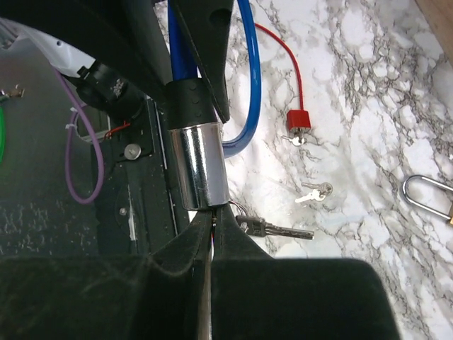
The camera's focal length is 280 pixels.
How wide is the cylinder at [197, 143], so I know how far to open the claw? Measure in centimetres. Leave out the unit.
2.2

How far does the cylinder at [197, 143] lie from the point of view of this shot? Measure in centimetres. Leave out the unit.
12.5

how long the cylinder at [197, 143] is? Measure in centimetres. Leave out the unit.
3.8

